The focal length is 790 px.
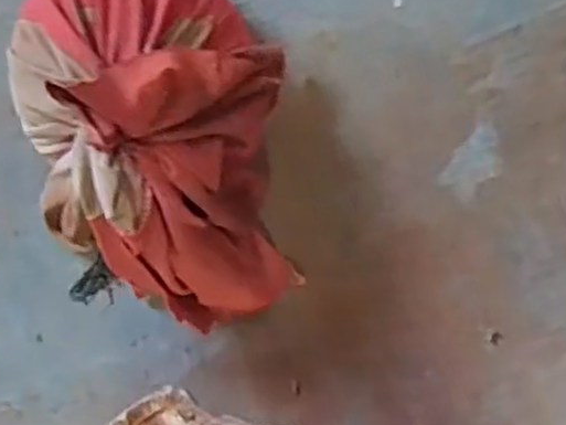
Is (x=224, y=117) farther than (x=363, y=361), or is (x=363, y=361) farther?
(x=363, y=361)

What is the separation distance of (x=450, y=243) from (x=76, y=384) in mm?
289

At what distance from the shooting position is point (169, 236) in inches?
18.96

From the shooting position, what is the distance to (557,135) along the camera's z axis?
1.792 feet

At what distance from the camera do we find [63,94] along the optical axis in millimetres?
438

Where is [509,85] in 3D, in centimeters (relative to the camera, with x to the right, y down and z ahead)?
(15.2, -8.5, 54.0)

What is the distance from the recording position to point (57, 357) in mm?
573

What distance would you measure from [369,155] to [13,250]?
0.261 metres

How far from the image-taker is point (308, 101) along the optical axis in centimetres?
53.8

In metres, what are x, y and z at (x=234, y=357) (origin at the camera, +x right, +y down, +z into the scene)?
(-0.035, 0.104, 0.570)

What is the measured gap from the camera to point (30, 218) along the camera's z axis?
559 millimetres

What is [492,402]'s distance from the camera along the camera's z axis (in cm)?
56.8

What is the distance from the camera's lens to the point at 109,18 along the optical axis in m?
0.482

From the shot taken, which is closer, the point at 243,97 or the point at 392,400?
the point at 243,97

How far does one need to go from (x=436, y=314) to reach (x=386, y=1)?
217 millimetres

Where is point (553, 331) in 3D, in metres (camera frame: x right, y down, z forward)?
(0.187, 0.082, 0.560)

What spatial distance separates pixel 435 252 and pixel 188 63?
0.216 meters

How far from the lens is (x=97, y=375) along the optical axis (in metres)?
0.578

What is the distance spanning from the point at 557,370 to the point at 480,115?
0.185 meters

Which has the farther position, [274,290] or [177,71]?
[274,290]
